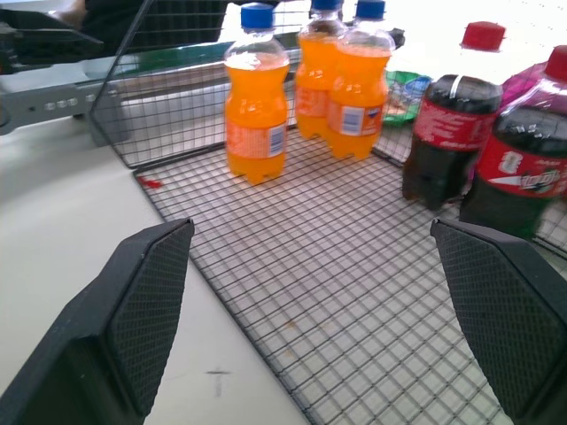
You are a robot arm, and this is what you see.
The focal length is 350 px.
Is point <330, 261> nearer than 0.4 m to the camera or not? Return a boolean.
true
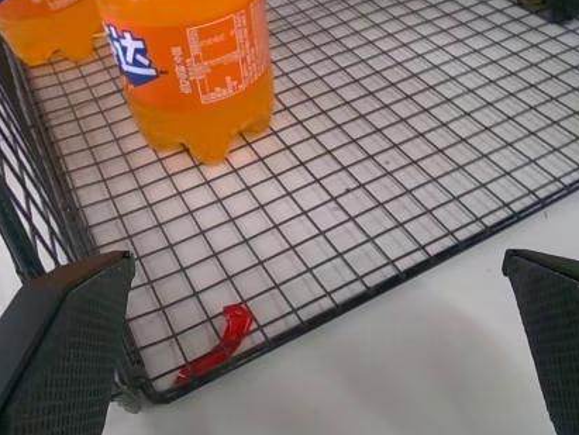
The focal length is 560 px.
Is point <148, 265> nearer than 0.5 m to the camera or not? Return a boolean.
true
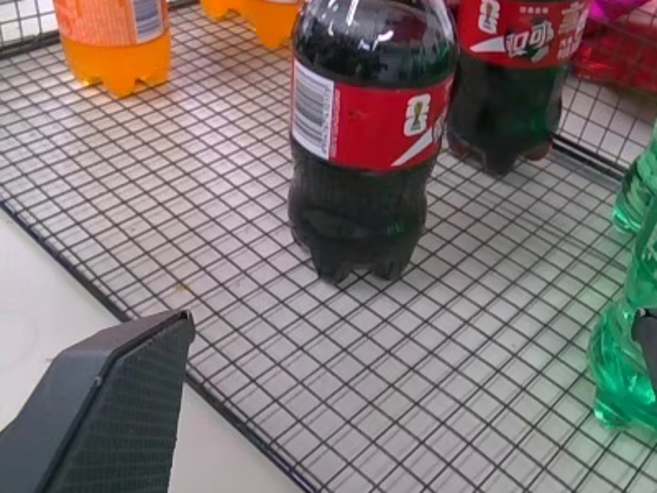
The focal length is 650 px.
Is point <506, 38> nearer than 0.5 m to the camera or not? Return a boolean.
true
